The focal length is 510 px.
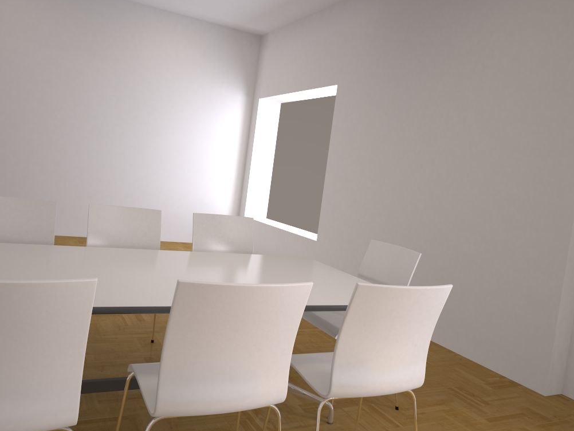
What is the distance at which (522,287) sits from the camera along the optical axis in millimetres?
3742

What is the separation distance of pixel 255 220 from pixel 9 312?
6.63 metres

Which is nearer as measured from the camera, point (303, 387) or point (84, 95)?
point (303, 387)

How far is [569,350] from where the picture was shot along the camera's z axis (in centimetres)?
358

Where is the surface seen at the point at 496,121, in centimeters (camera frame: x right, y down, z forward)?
(168, -75, 404)

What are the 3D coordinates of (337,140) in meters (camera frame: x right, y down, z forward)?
(0.61, -0.90, 6.06)

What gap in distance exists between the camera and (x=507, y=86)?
397 cm

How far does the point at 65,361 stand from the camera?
4.82 ft

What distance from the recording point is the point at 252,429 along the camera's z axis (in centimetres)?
256

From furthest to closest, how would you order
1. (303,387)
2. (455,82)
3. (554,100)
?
(455,82) → (554,100) → (303,387)

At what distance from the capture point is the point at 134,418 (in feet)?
8.27

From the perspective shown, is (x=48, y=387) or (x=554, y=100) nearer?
(x=48, y=387)

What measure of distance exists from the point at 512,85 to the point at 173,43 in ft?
17.6

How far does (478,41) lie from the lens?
168 inches

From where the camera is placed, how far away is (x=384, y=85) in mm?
5354

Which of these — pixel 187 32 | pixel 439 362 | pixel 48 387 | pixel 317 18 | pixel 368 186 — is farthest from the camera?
pixel 187 32

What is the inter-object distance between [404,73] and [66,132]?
15.7 ft

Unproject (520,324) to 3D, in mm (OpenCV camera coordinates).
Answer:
(1710, 795, 3735)

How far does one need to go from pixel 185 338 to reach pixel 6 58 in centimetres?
662

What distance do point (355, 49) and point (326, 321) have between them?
3937 millimetres

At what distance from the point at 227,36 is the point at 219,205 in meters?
2.72

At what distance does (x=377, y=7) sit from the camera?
219 inches

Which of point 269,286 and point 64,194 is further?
point 64,194
